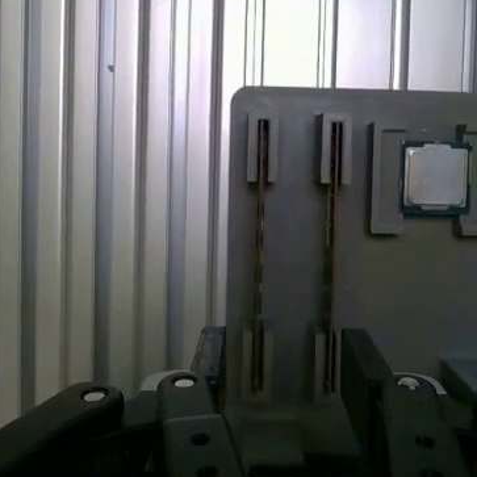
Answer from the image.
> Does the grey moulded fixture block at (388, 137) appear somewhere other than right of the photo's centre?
No.
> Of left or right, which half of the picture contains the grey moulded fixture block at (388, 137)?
Right.
